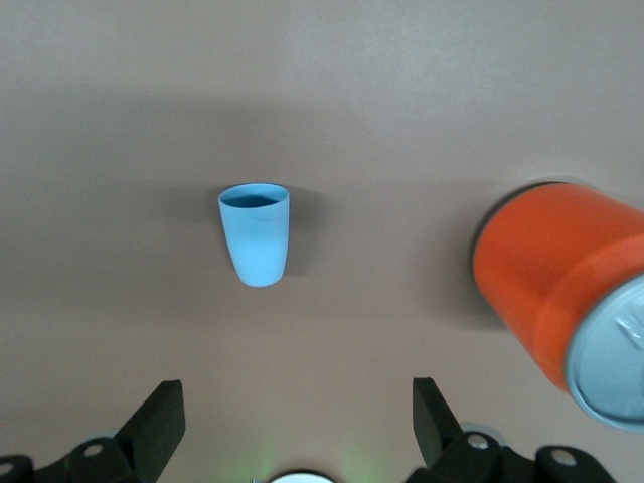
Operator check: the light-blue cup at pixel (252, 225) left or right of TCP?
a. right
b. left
b
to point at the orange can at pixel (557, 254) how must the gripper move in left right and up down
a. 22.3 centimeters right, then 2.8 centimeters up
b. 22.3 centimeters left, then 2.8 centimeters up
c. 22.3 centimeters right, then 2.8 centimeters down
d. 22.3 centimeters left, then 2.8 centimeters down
a
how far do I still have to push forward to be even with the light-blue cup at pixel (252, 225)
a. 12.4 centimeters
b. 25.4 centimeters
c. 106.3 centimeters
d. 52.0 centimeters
b
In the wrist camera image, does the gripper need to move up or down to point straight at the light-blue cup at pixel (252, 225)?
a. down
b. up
b
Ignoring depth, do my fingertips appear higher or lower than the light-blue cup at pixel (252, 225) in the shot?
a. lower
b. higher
a
